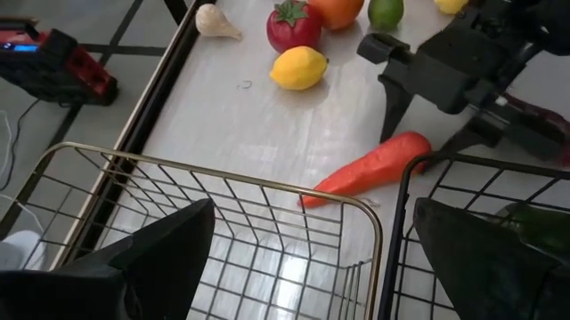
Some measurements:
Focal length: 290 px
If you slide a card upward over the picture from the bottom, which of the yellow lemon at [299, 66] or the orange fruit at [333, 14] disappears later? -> The orange fruit.
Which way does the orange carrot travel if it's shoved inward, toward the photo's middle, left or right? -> Left.
